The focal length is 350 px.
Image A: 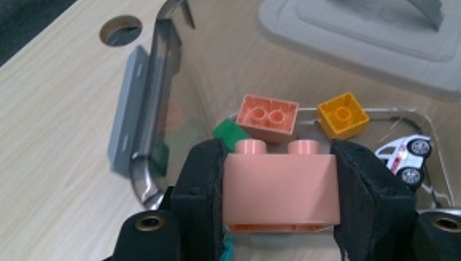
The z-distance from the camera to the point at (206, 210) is 7.6 cm.
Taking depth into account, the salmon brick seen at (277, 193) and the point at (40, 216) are 27.2 cm apart.
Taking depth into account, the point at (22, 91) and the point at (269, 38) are 27.3 cm apart.
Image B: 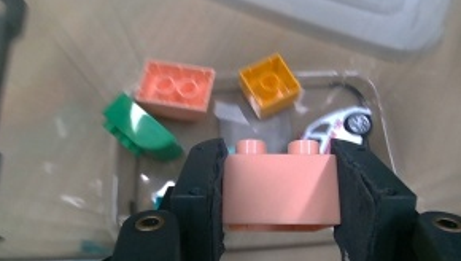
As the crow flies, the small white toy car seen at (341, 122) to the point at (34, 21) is 17.1 cm.
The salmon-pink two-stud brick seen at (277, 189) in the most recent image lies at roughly 9.9 cm from the camera.
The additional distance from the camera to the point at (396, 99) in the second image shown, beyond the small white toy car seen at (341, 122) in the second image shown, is 5.2 cm.
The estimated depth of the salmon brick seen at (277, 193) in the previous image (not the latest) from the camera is 10.2 cm.
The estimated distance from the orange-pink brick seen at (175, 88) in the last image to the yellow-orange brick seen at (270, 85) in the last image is 6.6 cm.
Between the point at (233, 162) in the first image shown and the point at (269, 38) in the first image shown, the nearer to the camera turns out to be the point at (233, 162) in the first image shown.
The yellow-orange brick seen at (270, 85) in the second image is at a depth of 24.4 cm.
